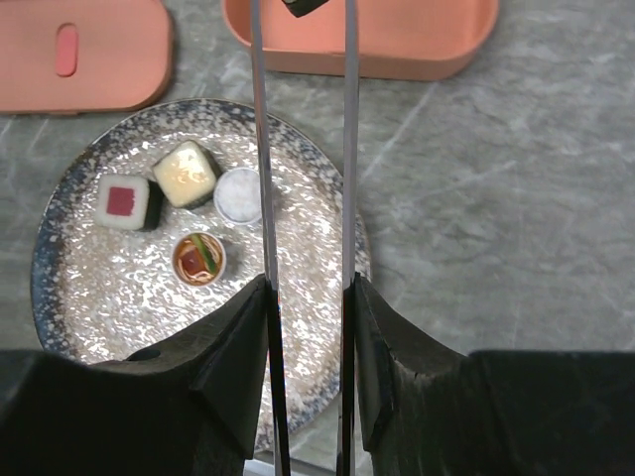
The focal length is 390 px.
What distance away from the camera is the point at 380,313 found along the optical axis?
0.337ft

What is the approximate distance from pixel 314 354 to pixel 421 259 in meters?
0.109

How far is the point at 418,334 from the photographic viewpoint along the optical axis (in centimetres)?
8.9

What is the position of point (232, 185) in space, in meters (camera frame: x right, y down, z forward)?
(-0.067, -0.036, 0.282)

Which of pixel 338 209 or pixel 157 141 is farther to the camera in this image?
pixel 157 141

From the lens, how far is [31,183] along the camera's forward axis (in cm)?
33.6

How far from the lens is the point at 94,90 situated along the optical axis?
12.69 inches

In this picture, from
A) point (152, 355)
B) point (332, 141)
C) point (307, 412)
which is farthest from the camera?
point (332, 141)

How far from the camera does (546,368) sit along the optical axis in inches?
1.30

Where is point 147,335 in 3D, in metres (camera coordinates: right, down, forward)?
(-0.143, 0.080, 0.312)

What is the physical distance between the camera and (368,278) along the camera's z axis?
0.279 m

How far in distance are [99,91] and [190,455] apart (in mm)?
341

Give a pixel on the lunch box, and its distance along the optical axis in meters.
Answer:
(417, 45), 0.297 meters

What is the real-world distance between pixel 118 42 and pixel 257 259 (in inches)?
8.59

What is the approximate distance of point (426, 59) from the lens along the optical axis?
0.259 metres

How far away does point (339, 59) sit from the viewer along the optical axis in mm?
271

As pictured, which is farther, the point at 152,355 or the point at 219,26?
the point at 219,26

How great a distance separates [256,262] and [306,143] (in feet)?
0.322
